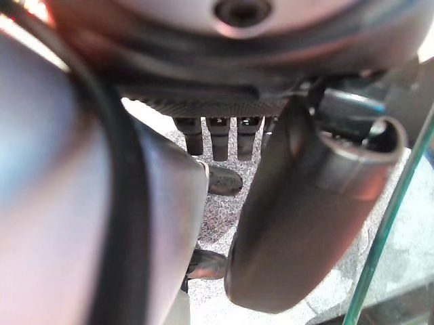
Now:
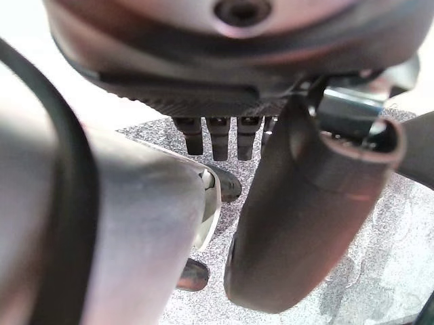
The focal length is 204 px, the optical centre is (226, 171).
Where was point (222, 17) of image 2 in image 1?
on the gripper
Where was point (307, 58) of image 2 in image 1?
on the gripper
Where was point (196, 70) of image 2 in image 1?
on the gripper
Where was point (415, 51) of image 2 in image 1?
on the gripper
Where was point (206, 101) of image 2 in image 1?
on the gripper
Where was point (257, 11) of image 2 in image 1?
on the gripper
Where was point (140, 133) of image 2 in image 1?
hidden
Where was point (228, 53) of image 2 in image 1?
on the gripper
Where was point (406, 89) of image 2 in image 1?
on the gripper
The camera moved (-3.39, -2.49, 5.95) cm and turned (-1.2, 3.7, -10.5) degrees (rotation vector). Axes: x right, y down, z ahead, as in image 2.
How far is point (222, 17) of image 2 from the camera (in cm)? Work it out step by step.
Same point in image 1: it moves with the camera, so can't triangulate
Depth by eye ≈ 4.3 cm
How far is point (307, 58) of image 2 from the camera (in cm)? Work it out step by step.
Same point in image 1: it moves with the camera, so can't triangulate
Depth by eye ≈ 4.8 cm
